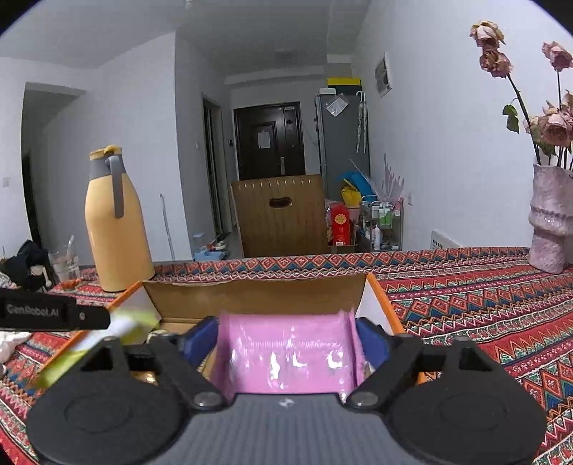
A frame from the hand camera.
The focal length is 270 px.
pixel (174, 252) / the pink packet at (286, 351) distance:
2.94 m
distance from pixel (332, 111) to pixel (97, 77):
2.96 m
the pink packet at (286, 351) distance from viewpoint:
0.11 m
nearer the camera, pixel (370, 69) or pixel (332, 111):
Pixel (370, 69)
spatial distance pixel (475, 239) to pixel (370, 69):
2.10 m
